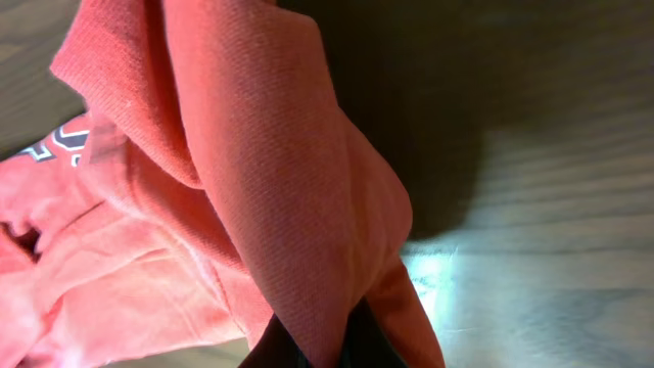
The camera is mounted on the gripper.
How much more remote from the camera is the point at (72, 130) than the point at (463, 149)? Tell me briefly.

Around 72 mm deeper.

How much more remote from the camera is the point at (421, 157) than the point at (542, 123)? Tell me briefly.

Around 20 mm deeper.

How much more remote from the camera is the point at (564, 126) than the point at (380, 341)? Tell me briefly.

Around 55 mm deeper.

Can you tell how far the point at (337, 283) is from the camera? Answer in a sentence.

Its depth is about 75 mm.

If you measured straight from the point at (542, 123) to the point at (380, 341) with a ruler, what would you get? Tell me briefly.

Estimated: 101 mm.

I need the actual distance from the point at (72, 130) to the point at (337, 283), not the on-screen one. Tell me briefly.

About 211 mm.

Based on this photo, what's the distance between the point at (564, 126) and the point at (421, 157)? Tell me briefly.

50 mm or so.

